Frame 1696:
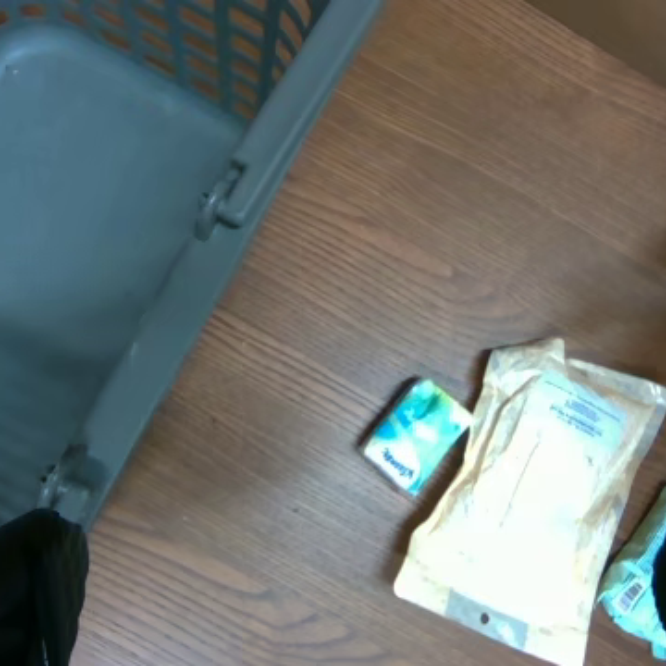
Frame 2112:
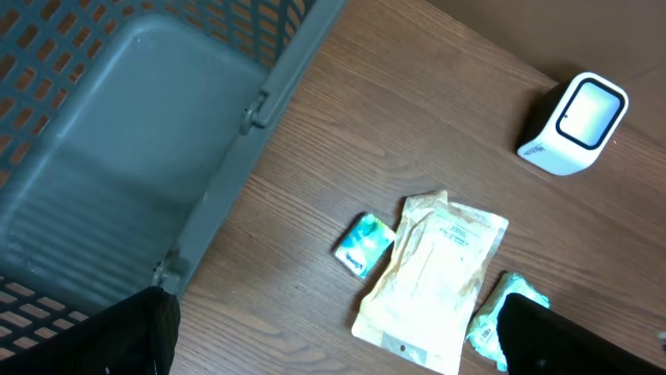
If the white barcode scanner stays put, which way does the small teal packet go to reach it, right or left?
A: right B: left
A
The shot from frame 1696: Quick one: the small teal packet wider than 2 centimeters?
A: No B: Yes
B
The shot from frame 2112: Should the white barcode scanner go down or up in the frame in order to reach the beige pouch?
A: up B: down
B
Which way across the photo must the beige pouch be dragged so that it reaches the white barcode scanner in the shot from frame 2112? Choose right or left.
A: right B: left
A
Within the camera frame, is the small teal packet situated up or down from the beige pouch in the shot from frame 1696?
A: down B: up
B
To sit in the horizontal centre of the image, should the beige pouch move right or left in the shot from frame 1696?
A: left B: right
A
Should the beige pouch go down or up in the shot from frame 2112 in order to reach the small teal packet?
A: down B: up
B
